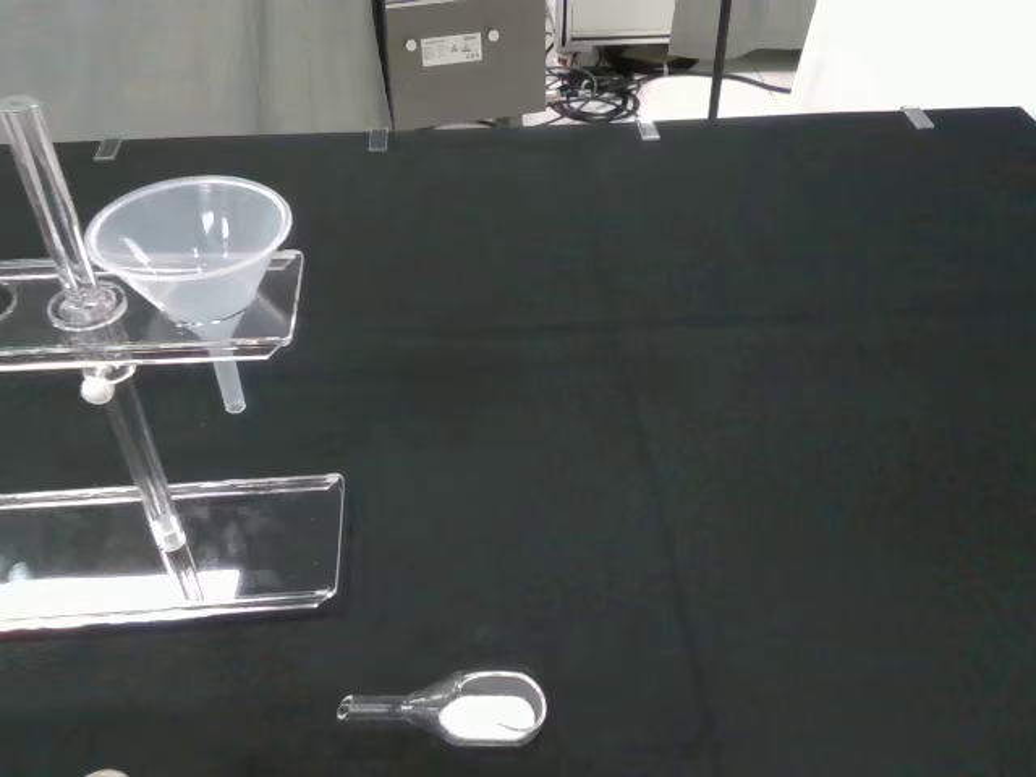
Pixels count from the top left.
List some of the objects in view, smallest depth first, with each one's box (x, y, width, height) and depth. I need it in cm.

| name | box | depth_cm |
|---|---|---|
| clear plastic funnel | [86, 176, 205, 149] | 48.2 |
| clear acrylic funnel stand | [0, 97, 345, 534] | 59.6 |
| gray metal box | [382, 0, 164, 130] | 170.6 |
| black cable bundle | [537, 49, 253, 77] | 228.2 |

